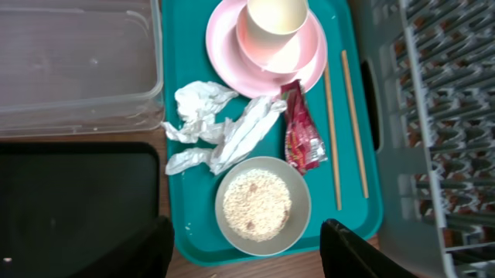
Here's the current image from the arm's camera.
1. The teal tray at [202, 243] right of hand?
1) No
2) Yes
1) No
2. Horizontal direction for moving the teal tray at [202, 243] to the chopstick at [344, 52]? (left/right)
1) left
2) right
2) right
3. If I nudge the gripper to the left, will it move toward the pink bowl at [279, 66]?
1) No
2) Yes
1) No
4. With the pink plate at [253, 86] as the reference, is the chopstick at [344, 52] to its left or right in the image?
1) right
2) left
1) right
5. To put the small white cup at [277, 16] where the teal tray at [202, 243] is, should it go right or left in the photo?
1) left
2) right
1) left
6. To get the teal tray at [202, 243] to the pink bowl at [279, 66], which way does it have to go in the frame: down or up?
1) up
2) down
1) up
